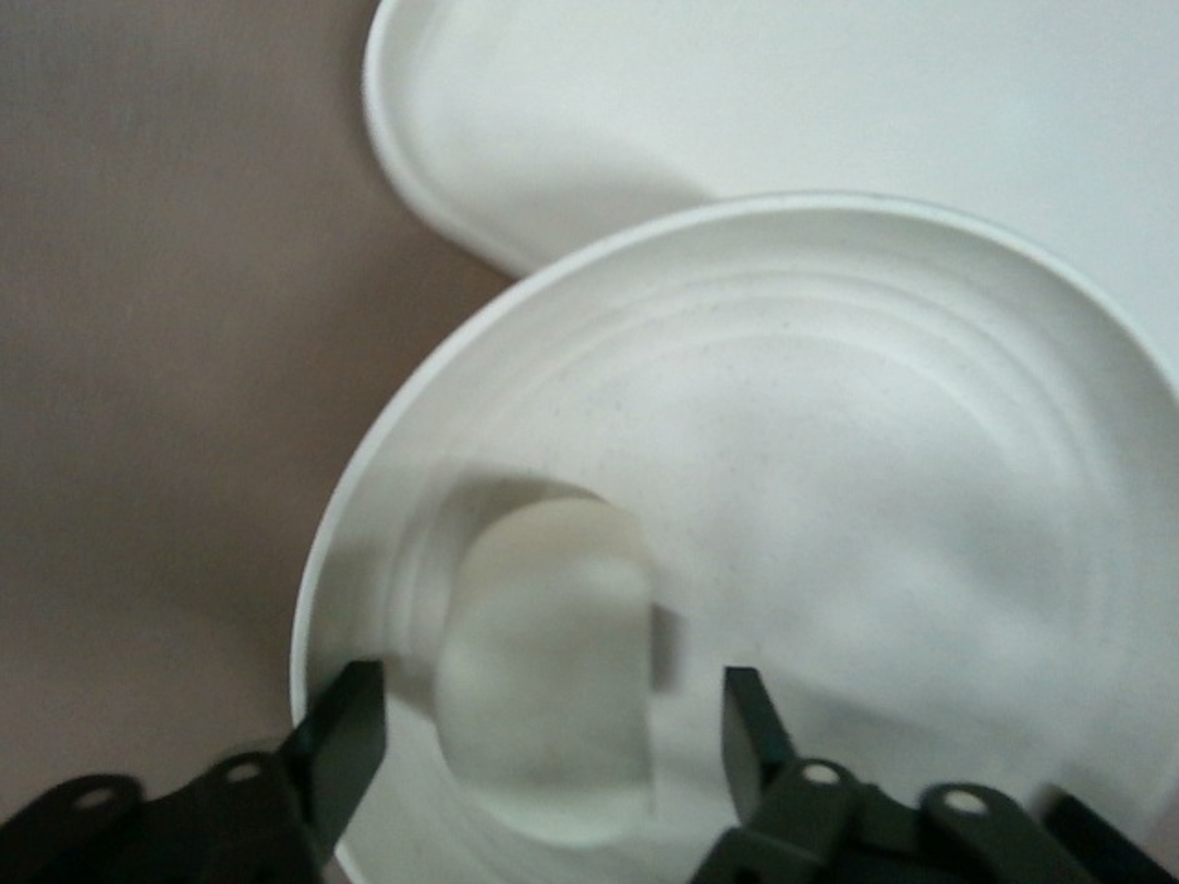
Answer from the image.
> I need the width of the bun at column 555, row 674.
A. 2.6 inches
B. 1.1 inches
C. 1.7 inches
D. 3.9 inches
C.
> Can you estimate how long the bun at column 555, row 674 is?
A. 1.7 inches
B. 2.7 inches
B.
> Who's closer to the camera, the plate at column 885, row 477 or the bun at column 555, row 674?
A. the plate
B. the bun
B.
